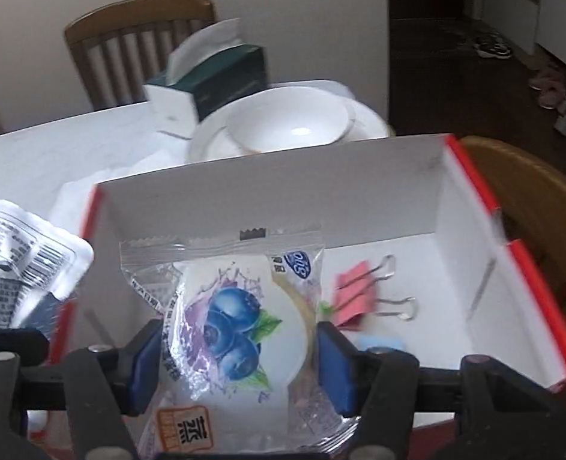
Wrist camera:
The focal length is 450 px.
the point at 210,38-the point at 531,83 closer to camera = the point at 210,38
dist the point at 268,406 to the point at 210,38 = 0.51 m
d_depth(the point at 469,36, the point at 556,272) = 2.08 m
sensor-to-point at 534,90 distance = 2.03 m
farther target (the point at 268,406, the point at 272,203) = the point at 272,203
